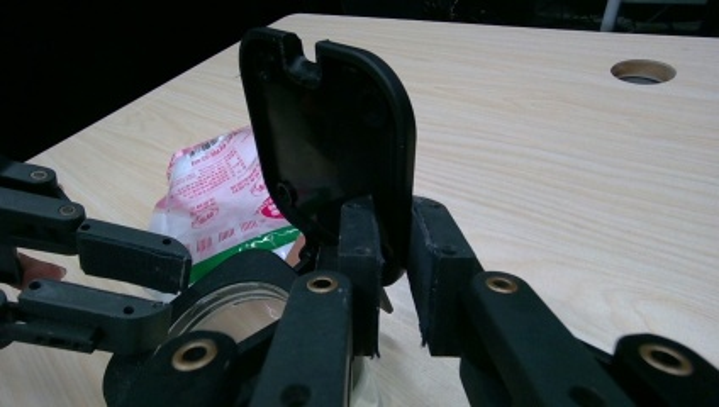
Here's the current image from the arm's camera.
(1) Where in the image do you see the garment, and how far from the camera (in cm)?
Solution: I can't see the garment here.
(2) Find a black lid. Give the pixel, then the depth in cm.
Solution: 329,138, 9.1 cm
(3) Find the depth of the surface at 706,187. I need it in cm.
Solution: The camera is separated from the surface at 706,187 by 23.7 cm.
